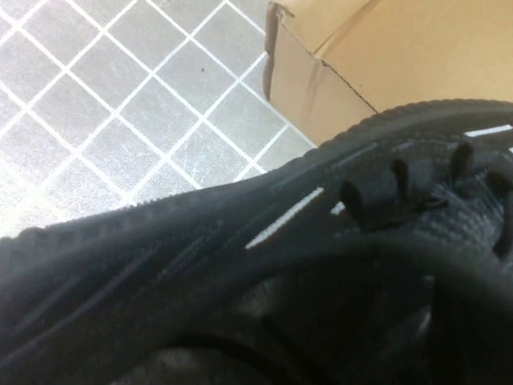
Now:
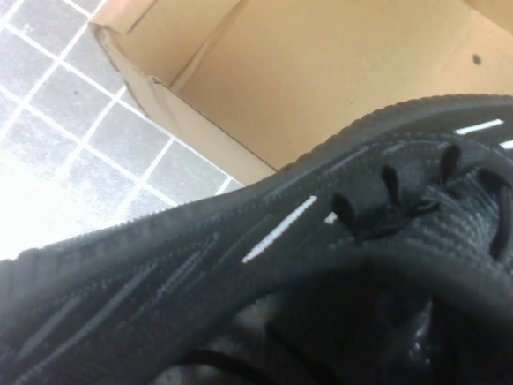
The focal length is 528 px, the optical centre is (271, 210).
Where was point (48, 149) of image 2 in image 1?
[170, 120]
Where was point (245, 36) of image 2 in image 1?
[369, 36]
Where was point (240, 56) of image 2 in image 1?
[361, 55]
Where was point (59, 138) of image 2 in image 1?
[182, 110]
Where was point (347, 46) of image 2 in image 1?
[466, 58]
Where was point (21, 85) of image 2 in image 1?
[152, 56]
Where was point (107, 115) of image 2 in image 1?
[228, 94]
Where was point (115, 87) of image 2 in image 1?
[240, 69]
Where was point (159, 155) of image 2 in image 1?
[272, 139]
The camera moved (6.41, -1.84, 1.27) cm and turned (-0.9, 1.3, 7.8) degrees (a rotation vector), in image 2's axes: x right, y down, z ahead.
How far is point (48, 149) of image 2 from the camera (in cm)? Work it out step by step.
Match in image 1: (170, 120)
Lens distortion: small
Without the rotation = (170, 120) rotated by (0.9, -1.3, -7.8) degrees = (145, 126)
Shift in x = 145 - 48 = 97 px
Pixels from centre = 145 - 271 = -126 px
Depth = (focal length · move right - pixels from centre · move ahead) / shift = (528 · 6.41 - (-126) · 1.27) / 97 = (3384.48 - (-160.02)) / 97 = 3544.5 / 97 = 36.5 cm
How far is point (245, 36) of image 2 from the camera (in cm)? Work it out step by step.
Match in image 1: (369, 36)
Lens distortion: small
Without the rotation = (369, 36) rotated by (0.9, -1.3, -7.8) degrees = (332, 16)
Shift in x = 332 - 245 = 87 px
Pixels from centre = 332 - 271 = 61 px
Depth = (focal length · move right - pixels from centre · move ahead) / shift = (528 · 6.41 - 61 · 1.27) / 87 = (3384.48 - 77.47) / 87 = 3307.01 / 87 = 38.0 cm
